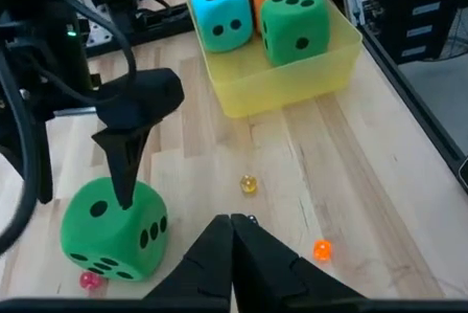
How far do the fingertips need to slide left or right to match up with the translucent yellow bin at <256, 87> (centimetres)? right by 5.8 cm
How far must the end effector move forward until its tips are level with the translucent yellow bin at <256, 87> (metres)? 0.330 m
